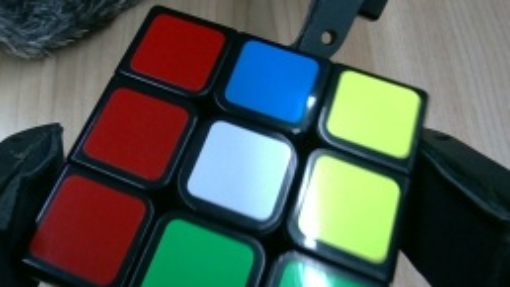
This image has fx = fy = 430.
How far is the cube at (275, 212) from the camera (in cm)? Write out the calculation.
Real size ≈ 5.0 cm
Edges: (73, 148), (397, 251)
Size in the image = √((397 − 73)² + (251 − 148)²) = 340 px
Depth = focal length × real size / size in the image = 430 × 5.0 / 340 = 6.3 cm
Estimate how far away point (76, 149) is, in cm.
6.7
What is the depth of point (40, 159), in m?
0.075
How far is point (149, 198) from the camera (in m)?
0.064
